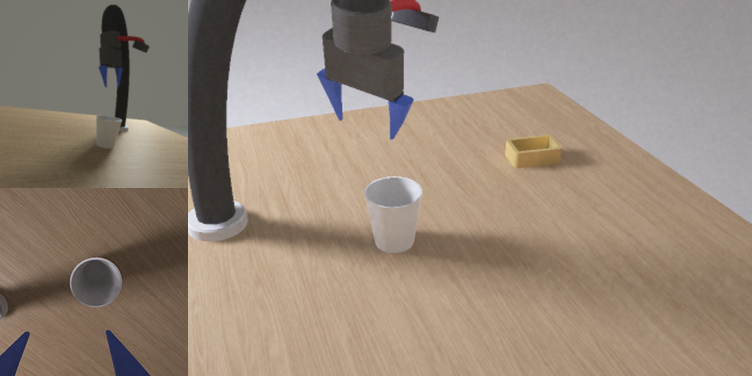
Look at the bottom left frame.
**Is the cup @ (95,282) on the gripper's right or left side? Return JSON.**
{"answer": "right"}

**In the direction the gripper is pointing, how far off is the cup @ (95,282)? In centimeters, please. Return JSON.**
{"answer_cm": 18.7}

